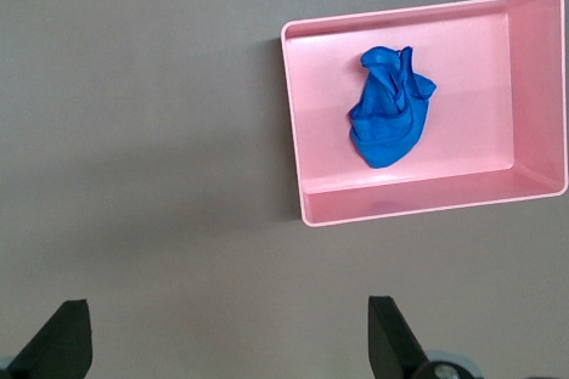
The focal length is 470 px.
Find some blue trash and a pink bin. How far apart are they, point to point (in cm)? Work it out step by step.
Blue trash: pixel (390, 122), depth ≈ 61.4 cm
Pink bin: pixel (416, 202), depth ≈ 59.0 cm
Offset in the image plane ≈ 10.5 cm
Depth offset = 61.4 − 59.0 = 2.4 cm
Distance = √(offset in the image plane² + depth offset²) = √(10.5² + 2.4²) = 10.8 cm
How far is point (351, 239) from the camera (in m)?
0.67
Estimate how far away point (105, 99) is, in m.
0.63
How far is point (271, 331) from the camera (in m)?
0.69
